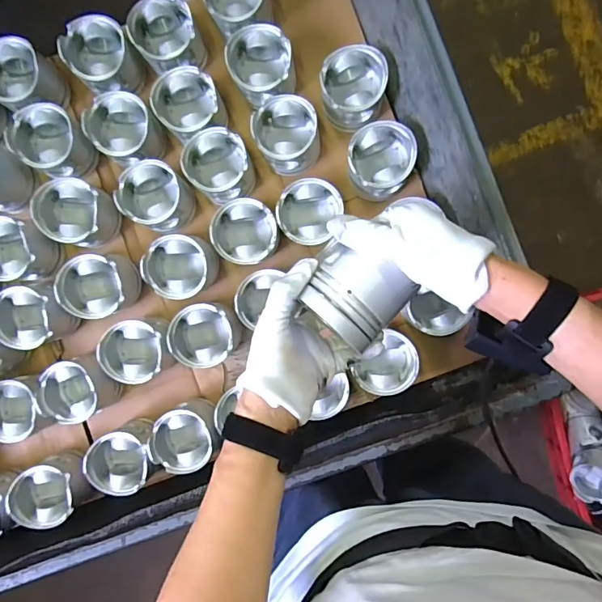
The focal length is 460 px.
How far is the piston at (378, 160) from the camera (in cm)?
67.2
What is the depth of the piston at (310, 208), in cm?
68.4
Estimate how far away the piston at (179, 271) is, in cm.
69.3
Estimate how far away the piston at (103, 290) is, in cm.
68.2
